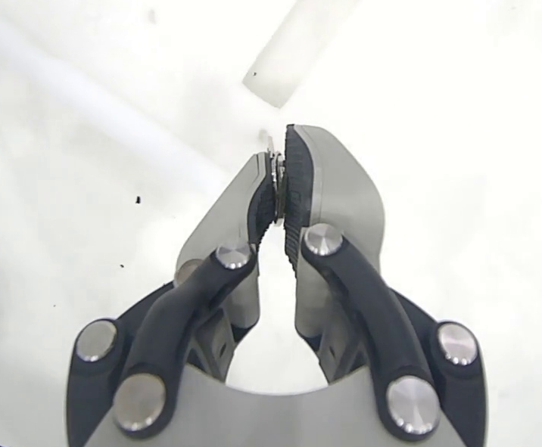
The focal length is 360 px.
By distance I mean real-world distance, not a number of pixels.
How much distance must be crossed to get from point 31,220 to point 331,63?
0.648ft

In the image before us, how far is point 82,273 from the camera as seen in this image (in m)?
0.24

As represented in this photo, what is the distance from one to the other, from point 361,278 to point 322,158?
0.111 ft

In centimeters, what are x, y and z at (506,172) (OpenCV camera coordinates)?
(14.0, -2.9, 20.6)

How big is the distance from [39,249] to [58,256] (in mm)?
12

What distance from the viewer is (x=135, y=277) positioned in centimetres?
23.9

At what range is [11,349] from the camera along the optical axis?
26.3cm

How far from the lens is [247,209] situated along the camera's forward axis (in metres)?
0.10

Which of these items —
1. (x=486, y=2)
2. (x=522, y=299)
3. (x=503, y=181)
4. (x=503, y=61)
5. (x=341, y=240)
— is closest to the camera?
(x=341, y=240)

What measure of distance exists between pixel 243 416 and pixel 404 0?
162mm

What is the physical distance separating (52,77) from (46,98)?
0.05 metres

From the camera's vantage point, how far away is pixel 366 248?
0.09 metres

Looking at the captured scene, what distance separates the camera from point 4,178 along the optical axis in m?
0.21

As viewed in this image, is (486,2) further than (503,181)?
No

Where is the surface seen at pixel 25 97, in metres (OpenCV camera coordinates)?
(-0.138, -0.069, 0.194)

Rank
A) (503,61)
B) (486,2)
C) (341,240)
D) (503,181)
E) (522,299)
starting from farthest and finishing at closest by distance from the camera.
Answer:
(522,299)
(503,181)
(503,61)
(486,2)
(341,240)

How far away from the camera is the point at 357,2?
0.15 m

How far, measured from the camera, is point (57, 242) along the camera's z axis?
230mm

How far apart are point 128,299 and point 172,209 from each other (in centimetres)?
7.0

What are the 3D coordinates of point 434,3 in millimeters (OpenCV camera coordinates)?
(71, -96, 140)

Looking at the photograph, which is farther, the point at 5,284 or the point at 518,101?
the point at 5,284

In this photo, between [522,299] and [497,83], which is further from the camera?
[522,299]

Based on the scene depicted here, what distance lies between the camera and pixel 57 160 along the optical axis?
0.685 ft
